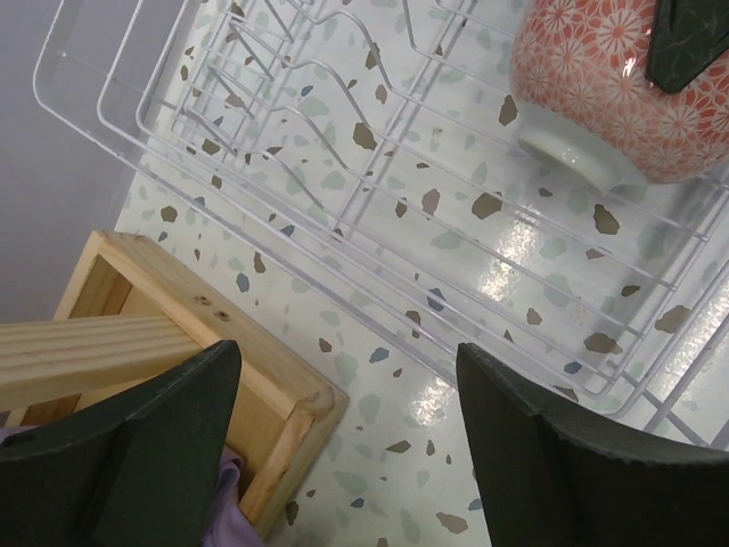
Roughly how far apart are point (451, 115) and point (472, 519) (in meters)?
0.269

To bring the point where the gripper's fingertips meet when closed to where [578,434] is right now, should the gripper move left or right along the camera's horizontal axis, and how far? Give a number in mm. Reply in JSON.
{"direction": "right", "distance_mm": 43}

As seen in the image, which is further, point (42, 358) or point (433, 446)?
point (433, 446)

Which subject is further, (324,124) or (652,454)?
(324,124)

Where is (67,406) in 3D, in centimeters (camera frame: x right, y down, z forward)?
(-27.7, 11.7, 39.9)

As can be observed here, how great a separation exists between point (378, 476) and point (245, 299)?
0.169 meters

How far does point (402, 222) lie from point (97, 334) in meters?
0.203

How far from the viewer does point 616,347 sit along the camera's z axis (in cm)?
26.3

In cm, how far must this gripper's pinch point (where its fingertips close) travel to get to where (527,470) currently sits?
7.6

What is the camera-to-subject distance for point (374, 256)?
1.027 ft

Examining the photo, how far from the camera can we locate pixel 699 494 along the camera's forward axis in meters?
0.046

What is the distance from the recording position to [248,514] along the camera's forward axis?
288mm

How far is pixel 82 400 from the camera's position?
0.402 metres

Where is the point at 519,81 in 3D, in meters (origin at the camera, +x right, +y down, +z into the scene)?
(0.064, -0.085, 0.191)

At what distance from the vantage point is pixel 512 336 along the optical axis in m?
0.284

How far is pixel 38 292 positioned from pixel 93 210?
0.090 metres

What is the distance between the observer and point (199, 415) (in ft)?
0.368

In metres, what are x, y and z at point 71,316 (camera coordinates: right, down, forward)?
(-0.244, 0.032, 0.356)

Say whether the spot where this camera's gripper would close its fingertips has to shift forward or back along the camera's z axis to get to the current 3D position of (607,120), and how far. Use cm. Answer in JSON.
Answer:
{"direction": "forward", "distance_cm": 1.9}

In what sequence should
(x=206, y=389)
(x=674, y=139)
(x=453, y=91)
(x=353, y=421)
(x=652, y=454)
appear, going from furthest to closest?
(x=353, y=421) → (x=453, y=91) → (x=674, y=139) → (x=206, y=389) → (x=652, y=454)

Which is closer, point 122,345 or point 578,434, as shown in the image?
point 578,434

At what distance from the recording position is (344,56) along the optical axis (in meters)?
0.329

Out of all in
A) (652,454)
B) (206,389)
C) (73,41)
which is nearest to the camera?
(652,454)

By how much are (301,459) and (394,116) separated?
0.245 meters

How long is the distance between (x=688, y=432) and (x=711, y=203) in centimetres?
13.0

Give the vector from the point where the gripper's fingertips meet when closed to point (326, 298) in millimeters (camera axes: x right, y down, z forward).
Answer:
(-25, -9, 178)

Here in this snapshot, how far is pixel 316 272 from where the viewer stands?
0.335m
